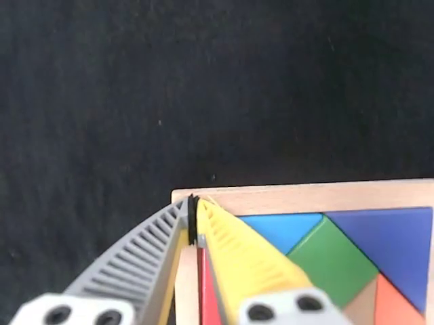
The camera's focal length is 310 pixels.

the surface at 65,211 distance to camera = 12.3 centimetres
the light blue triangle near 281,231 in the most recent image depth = 12.3 centimetres
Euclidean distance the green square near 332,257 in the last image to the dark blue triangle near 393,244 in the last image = 2.6 centimetres
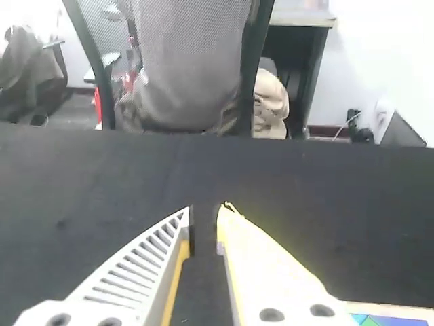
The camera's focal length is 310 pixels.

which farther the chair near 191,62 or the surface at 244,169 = the chair near 191,62
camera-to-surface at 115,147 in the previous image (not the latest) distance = 12.0 centimetres
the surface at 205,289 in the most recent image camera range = 28.8 centimetres
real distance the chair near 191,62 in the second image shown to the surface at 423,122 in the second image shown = 80.2 centimetres
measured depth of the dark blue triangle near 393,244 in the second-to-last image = 12.4 centimetres
